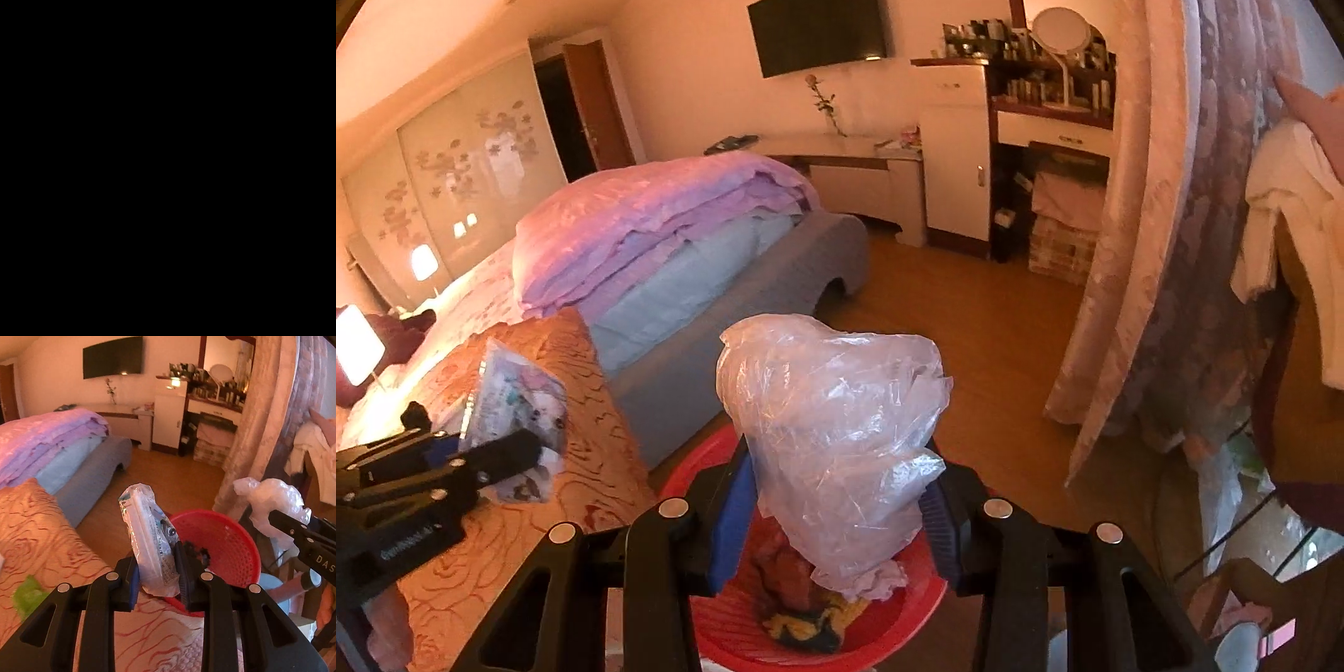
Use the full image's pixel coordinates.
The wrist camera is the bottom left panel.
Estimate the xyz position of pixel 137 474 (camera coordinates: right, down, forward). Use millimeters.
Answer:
(-256, -248, 1290)

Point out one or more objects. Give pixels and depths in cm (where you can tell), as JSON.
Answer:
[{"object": "red basket", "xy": [230, 542], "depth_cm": 32.0}, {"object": "green scrap", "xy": [28, 594]}, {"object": "orange bedspread", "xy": [29, 522], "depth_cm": 19.1}, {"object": "clear printed wrapper", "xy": [150, 540]}]

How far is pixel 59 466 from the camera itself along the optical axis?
687mm

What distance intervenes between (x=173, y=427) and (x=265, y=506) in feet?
4.605

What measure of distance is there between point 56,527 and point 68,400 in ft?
9.127

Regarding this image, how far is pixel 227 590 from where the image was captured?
0.216 feet

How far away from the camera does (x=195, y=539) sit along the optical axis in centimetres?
35.8

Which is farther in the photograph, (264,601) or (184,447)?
(184,447)

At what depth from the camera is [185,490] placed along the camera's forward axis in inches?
47.69

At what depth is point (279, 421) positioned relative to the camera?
0.435 meters

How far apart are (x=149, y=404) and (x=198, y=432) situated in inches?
22.30

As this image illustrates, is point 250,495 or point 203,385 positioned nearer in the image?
point 250,495

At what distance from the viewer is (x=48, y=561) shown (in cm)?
15.8

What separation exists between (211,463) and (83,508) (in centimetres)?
121.7

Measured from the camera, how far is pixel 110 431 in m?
1.133

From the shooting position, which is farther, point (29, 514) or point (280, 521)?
point (29, 514)

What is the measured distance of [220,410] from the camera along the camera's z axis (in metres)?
1.100

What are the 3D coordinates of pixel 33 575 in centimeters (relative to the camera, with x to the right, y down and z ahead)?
(-17.6, 9.4, 13.8)
